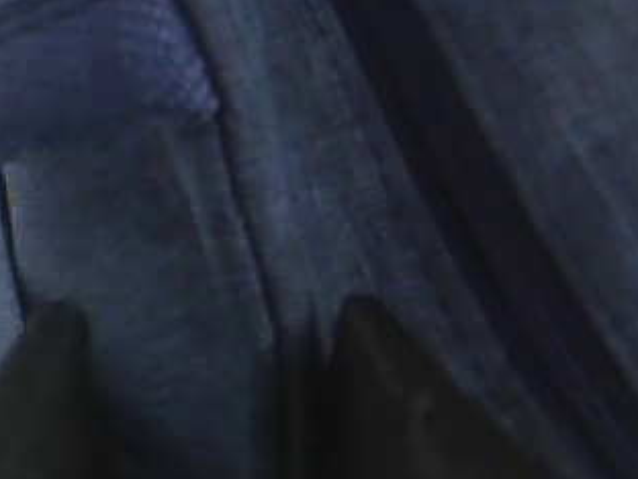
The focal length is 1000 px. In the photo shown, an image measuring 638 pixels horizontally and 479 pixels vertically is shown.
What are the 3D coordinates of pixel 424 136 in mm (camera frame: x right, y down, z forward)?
(13, -13, 128)

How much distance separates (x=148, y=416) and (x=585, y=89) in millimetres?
65

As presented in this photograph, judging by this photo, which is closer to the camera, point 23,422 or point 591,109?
point 23,422

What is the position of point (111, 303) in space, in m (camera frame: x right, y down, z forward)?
(-0.024, 0.008, 0.118)

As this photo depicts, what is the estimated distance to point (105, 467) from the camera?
0.124m

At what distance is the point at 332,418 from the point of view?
0.113m

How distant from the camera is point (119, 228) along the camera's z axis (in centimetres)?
11.6

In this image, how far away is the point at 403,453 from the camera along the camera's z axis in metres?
0.089

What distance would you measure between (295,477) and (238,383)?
0.012 m

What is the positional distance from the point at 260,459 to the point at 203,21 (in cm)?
4.8

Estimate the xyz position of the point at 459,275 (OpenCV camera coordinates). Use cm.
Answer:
(1.7, 0.4, 13.2)

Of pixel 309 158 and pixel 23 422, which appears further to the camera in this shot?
pixel 309 158

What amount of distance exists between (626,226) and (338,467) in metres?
0.045

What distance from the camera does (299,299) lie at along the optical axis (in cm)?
11.7

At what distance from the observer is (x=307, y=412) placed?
4.64 inches

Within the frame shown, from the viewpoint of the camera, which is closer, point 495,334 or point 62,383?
point 62,383

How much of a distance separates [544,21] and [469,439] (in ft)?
0.185

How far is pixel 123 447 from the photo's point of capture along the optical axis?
0.121 m

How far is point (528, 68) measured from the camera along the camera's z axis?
0.125 metres

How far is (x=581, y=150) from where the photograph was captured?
0.412ft
